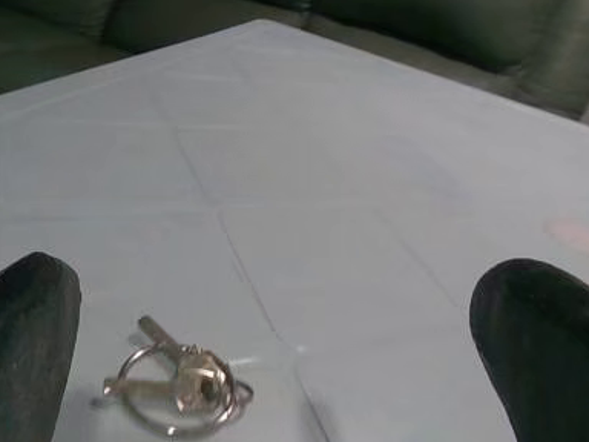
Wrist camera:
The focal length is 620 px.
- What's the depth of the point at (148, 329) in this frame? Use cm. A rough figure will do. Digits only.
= 23
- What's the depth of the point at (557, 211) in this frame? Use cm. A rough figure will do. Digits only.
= 49
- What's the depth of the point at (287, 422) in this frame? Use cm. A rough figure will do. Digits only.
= 21
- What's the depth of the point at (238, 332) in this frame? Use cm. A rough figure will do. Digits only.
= 25
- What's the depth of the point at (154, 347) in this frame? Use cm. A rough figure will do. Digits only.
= 22
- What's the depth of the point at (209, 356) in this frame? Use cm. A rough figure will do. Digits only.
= 23
